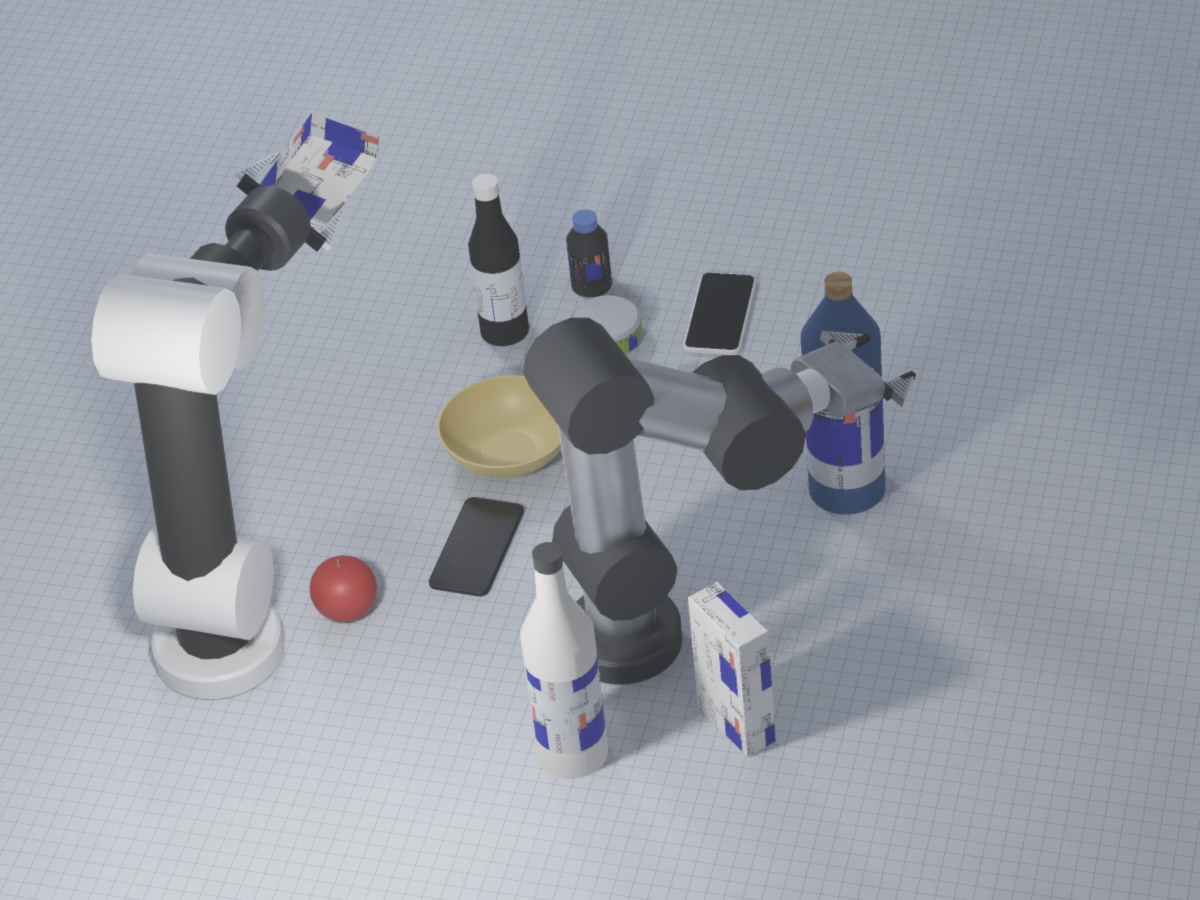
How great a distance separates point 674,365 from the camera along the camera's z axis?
13.227 ft

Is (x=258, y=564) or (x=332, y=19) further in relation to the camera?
(x=332, y=19)

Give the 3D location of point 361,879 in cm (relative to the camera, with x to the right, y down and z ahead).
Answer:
(-24.7, 44.5, 348.7)

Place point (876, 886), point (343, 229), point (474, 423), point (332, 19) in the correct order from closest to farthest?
point (876, 886), point (474, 423), point (343, 229), point (332, 19)

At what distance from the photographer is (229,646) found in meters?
3.682

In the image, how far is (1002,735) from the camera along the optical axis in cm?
356.0

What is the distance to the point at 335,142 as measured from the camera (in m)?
3.737

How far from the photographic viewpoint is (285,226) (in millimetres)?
3698

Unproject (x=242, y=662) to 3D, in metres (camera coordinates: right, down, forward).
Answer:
(-0.391, 0.232, 3.681)

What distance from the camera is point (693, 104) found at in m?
4.403

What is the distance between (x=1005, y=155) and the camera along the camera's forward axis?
14.017 feet

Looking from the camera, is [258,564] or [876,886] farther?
[258,564]

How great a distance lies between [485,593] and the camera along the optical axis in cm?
377.1

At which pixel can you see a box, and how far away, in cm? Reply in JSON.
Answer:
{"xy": [732, 668], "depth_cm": 349.1}

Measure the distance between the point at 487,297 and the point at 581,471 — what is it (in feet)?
1.983

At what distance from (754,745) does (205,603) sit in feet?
1.989

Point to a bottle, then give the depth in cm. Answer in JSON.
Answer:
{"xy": [588, 256], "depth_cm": 409.1}

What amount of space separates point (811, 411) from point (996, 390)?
0.517 metres

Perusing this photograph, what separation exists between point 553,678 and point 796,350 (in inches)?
28.80
